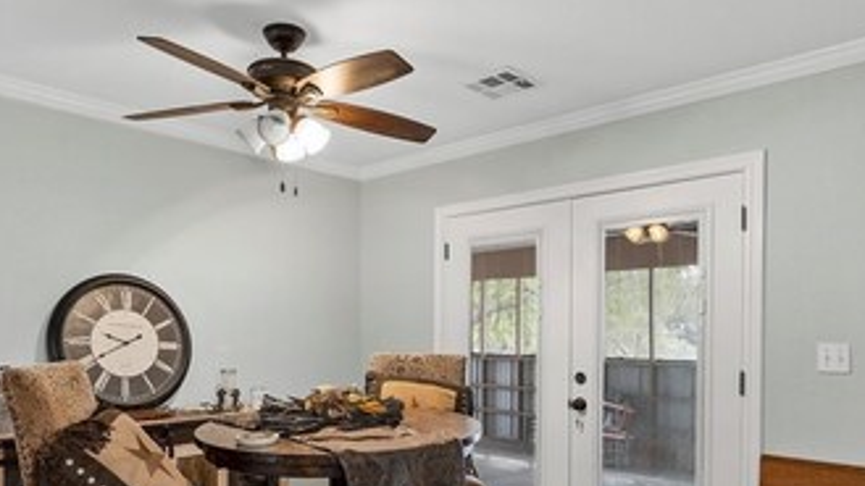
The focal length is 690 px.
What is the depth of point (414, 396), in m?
3.080
